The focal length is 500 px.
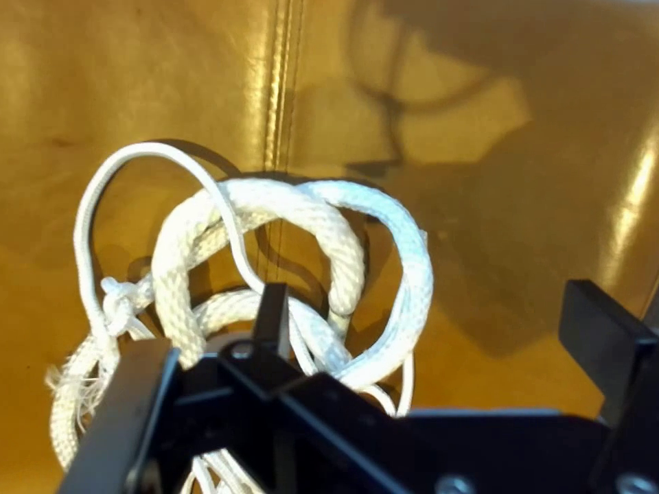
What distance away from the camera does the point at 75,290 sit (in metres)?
0.285

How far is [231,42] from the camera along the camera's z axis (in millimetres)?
249

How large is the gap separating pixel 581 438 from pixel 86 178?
0.256 metres

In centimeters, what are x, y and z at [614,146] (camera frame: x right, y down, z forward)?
(15.0, -5.3, 26.4)

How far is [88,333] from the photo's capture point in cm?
29.5

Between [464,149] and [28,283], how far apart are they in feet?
0.819

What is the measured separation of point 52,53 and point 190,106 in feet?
0.220

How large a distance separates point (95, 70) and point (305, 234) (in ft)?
0.436

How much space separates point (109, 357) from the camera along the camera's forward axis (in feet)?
0.917

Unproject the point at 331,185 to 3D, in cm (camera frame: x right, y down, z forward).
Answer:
(0.1, -3.2, 26.2)

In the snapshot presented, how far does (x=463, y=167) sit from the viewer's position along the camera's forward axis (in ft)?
0.885

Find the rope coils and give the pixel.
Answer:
(417, 274)

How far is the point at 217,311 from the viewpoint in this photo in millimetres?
284

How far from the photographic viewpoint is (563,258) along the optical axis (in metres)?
0.283

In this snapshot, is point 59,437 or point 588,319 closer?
point 588,319

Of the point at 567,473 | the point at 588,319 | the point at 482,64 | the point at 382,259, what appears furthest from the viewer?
the point at 382,259

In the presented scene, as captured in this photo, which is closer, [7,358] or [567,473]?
[567,473]

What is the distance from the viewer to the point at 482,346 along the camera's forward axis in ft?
0.998
